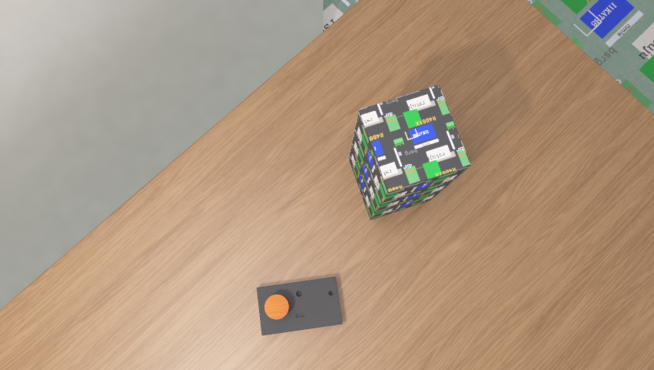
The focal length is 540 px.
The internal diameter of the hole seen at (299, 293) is 7mm.
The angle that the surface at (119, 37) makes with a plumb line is 0°.
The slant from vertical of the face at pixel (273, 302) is 90°.
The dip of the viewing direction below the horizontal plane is 78°.
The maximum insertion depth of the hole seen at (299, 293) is 7mm.
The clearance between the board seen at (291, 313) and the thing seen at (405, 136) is 84mm.
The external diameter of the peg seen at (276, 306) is 28mm.
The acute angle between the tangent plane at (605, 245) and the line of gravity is 90°.
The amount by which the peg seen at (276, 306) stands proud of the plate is 19mm.
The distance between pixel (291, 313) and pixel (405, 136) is 268mm.
